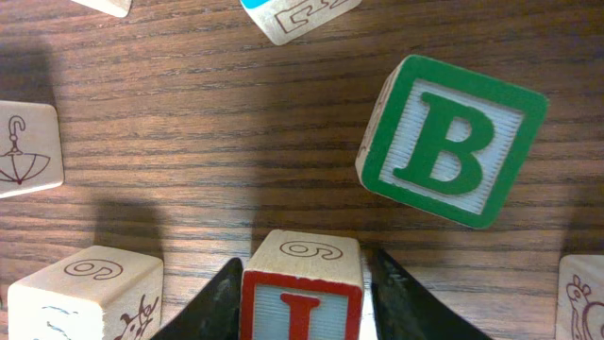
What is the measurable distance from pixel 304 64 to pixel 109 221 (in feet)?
0.30

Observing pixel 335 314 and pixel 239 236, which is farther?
pixel 239 236

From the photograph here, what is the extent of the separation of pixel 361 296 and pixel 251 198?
48 millimetres

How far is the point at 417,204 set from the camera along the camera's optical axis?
66 millimetres

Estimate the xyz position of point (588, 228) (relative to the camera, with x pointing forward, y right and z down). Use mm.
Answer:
(90, 86, 18)

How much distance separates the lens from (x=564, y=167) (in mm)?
89

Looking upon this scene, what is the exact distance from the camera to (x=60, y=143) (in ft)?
0.37

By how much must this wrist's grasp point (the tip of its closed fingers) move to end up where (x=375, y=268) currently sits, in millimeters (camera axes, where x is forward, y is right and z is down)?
(-10, 21, -7)

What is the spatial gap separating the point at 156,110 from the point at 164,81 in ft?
0.03

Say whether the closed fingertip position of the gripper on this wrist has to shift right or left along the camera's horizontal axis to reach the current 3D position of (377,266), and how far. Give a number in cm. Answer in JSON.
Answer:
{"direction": "right", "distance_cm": 2.1}

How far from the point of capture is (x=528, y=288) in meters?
0.09

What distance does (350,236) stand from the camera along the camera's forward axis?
0.10 meters

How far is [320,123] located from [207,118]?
3.8 centimetres

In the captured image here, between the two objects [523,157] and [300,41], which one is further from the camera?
[300,41]

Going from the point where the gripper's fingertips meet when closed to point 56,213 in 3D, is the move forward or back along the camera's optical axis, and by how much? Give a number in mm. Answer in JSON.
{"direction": "forward", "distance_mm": 22}

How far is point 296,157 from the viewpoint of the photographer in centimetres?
10.0

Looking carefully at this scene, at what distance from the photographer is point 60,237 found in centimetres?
11.8

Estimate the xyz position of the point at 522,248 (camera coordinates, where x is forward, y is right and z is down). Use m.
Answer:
(0.093, 0.069, 0.025)

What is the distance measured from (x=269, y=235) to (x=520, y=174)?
0.08 metres

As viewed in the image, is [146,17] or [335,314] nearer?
[335,314]

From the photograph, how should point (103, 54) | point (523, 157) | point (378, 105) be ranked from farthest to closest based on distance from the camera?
point (103, 54), point (378, 105), point (523, 157)

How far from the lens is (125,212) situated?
112mm

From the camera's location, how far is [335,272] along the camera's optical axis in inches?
3.03

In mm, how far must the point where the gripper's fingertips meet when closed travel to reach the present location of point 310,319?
21

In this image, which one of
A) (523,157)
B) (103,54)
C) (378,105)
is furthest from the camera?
(103,54)

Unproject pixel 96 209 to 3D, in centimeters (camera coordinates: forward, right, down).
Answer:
(11.4, -7.6, 1.5)

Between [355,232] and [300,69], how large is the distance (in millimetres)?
55
